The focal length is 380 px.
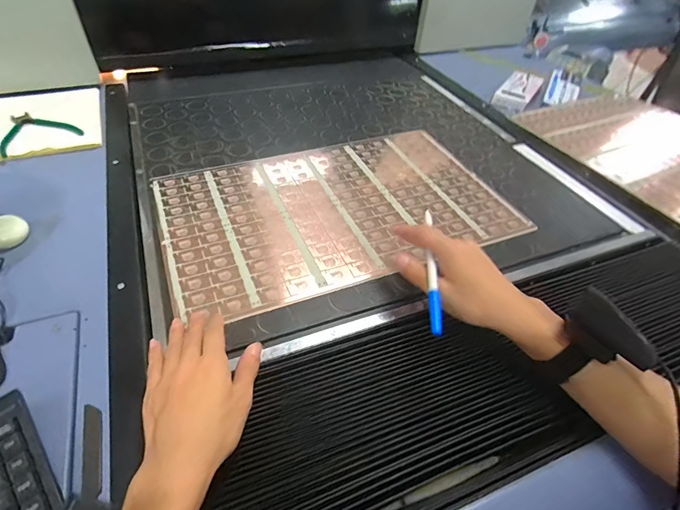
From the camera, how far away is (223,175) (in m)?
0.599

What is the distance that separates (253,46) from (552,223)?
2.408 feet

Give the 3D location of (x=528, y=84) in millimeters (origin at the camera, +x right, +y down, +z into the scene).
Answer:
(417, -383, 878)

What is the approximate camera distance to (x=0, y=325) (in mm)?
381

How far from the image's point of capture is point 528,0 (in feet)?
3.587

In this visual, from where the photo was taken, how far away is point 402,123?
76.6 cm

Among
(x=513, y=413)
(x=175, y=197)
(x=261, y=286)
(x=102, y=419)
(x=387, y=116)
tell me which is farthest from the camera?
(x=387, y=116)

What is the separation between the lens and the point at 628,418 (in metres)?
0.356

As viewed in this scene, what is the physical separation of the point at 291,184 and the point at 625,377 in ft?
1.520

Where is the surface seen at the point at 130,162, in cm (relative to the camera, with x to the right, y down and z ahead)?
(-34.4, -15.1, 59.3)

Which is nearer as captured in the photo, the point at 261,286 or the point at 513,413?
the point at 513,413

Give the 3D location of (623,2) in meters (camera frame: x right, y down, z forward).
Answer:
(1.380, -1.242, 1.959)

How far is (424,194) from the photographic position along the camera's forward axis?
61.5 centimetres

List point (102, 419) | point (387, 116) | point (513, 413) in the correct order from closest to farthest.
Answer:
point (102, 419) < point (513, 413) < point (387, 116)

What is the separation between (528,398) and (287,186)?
1.380 feet

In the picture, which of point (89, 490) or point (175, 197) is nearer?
point (89, 490)

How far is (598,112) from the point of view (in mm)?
843

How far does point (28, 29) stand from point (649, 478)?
1248 mm

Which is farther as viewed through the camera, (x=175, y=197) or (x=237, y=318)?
(x=175, y=197)

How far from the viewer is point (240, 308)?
0.435 metres

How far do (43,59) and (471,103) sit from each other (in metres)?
0.974

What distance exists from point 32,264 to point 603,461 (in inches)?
25.45

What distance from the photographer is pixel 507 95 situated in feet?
2.761
